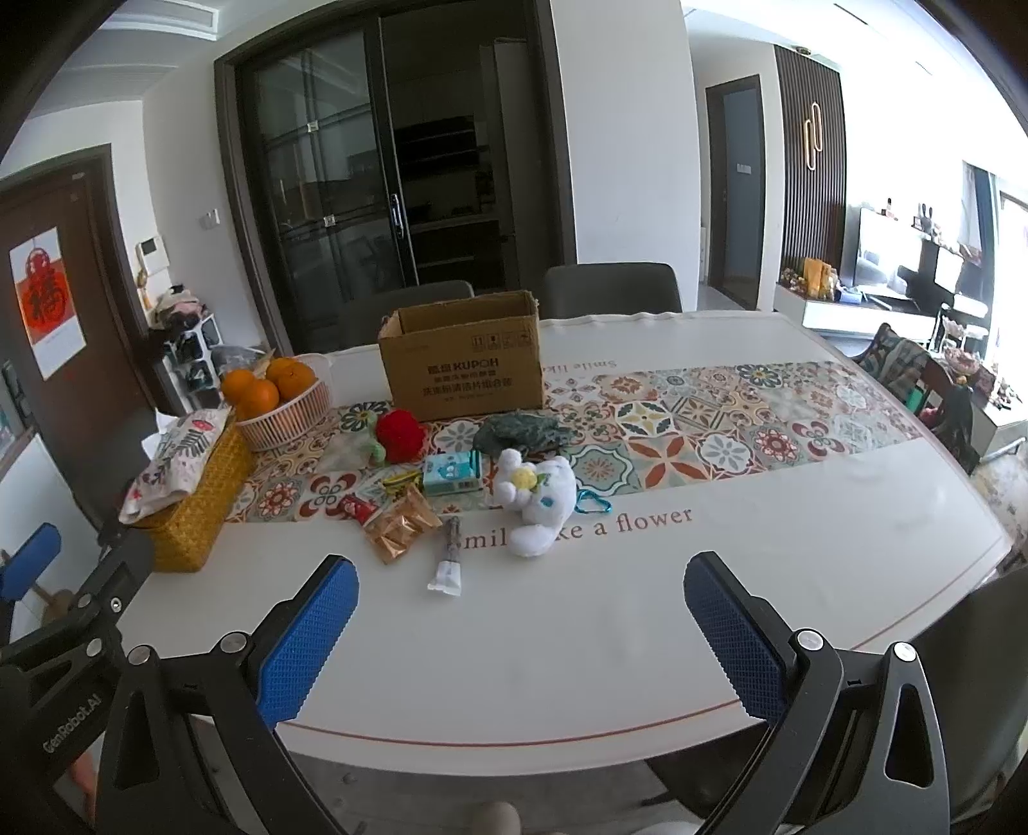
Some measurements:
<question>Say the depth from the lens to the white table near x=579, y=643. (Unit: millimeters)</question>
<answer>About 321 mm</answer>
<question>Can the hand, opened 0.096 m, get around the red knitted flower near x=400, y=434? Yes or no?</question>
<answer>Yes</answer>
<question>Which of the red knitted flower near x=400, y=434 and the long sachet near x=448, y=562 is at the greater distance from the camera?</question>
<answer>The red knitted flower</answer>
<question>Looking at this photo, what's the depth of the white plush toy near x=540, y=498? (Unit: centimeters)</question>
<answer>About 40.6 cm</answer>
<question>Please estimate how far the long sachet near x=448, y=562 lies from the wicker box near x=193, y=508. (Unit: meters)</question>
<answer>About 0.387 m</answer>
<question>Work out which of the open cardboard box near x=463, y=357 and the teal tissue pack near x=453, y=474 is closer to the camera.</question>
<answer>The teal tissue pack</answer>
